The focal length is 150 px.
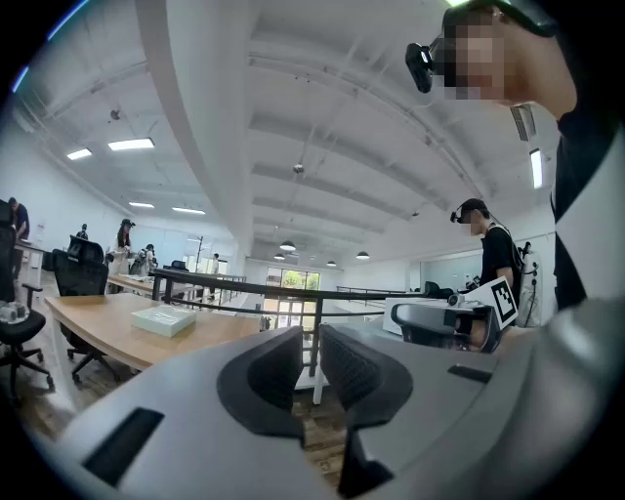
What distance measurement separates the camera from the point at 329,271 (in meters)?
6.593

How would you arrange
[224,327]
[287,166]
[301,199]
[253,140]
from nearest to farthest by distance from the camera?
[224,327] < [253,140] < [287,166] < [301,199]

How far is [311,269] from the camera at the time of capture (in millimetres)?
6406

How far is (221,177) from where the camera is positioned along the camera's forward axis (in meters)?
1.884

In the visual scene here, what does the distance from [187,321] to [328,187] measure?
4.286 meters

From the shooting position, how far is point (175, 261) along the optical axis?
2.593 meters

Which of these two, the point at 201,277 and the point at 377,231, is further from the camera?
the point at 377,231

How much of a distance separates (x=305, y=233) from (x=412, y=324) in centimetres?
655.2

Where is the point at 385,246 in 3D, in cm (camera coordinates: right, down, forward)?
(318.1, -26.6, 610.9)

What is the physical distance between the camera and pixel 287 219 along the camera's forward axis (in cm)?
595.6

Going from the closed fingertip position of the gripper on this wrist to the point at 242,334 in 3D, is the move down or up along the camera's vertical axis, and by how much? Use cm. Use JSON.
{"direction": "down", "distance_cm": 42.5}

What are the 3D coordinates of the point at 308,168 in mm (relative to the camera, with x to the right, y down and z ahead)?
(-123, -2172, 3497)

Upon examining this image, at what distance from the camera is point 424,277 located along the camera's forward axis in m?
5.614

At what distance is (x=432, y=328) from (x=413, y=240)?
20.811 ft

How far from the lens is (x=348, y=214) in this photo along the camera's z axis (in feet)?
18.034

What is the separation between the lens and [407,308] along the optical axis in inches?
6.54

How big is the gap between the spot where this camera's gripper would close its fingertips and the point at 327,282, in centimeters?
649.9

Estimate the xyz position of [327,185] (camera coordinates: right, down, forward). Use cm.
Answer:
(42.8, -196.6, 405.2)

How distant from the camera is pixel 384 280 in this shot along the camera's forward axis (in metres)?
5.915

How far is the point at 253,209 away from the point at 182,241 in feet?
10.604

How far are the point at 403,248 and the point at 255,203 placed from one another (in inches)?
234.42

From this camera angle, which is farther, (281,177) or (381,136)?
(281,177)

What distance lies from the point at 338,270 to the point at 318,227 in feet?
7.032

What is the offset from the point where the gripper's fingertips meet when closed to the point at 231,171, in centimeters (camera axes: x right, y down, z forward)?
(-145.9, -151.5, 215.1)

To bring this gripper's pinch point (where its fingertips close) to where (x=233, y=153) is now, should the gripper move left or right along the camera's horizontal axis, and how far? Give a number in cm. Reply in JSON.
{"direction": "left", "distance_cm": 133.8}

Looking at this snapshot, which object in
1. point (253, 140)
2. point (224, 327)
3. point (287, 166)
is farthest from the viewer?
point (287, 166)

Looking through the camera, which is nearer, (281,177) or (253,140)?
(253,140)
